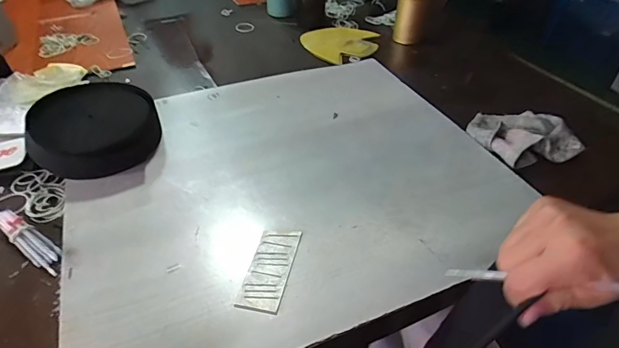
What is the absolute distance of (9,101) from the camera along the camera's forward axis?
687mm

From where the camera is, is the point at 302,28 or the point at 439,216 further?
the point at 302,28

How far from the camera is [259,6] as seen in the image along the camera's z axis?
112.3cm

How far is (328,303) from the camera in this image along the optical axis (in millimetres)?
435

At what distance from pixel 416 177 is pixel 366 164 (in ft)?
0.262

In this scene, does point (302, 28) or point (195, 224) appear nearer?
point (195, 224)

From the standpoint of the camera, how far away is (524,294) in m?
0.279

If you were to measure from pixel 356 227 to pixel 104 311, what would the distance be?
0.311 m

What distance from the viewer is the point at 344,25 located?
1.019 metres

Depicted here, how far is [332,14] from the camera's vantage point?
1.078 metres

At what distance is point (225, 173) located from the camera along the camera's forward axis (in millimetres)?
600

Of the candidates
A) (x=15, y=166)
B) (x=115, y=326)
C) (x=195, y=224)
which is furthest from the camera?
(x=15, y=166)

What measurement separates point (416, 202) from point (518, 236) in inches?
9.58

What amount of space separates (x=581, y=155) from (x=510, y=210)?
0.179 m

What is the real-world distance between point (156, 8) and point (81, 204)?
2.862 ft

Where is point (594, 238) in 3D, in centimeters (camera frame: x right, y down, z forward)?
(19.9, 4.5, 27.4)

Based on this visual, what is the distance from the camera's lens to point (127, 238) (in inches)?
19.87

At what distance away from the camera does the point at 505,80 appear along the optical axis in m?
0.862

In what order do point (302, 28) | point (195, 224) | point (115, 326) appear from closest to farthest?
point (115, 326), point (195, 224), point (302, 28)

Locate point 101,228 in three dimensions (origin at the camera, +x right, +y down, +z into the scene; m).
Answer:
(-0.271, 0.071, 0.511)

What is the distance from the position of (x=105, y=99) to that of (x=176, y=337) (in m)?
0.424

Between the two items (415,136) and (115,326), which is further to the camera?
(415,136)

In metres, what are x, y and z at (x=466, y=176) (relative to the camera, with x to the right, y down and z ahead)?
(0.234, 0.004, 0.586)
